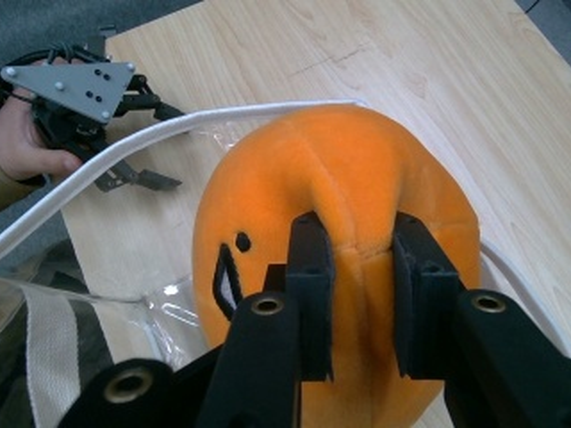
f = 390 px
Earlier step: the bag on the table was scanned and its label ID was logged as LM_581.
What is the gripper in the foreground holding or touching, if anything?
It is gripping an orange plush toy with a face on it.
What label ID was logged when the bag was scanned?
LM_581
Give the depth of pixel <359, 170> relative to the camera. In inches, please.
About 3.7 inches
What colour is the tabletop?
Light wood brown
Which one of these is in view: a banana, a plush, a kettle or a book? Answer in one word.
Plush
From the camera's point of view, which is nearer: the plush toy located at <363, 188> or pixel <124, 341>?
The plush toy located at <363, 188>
